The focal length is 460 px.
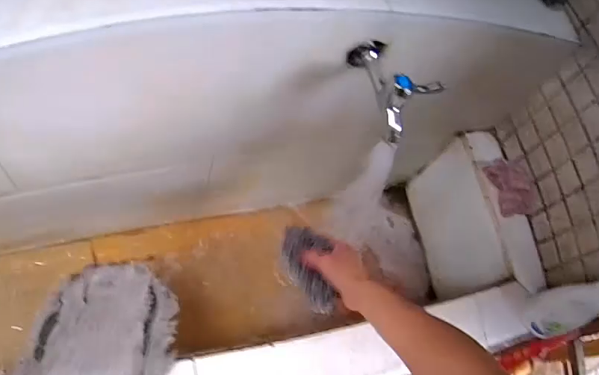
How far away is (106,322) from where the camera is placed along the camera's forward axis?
0.549 metres

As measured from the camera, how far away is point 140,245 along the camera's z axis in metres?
0.831

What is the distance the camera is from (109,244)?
81.3 cm

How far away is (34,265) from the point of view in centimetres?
73.0

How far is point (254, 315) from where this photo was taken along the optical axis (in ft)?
2.828

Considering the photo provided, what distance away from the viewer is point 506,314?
2.239 feet

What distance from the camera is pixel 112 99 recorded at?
481 millimetres

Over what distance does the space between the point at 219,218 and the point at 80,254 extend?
27.9cm

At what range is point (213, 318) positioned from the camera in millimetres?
838

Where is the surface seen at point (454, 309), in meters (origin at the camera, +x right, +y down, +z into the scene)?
(0.262, 0.181, 0.702)

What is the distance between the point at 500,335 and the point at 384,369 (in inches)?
8.69

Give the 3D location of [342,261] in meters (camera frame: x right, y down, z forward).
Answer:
(0.056, 0.092, 0.581)

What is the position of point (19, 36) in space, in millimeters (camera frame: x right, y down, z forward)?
(-233, -146, 338)

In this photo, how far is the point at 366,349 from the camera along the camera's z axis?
60.5 cm
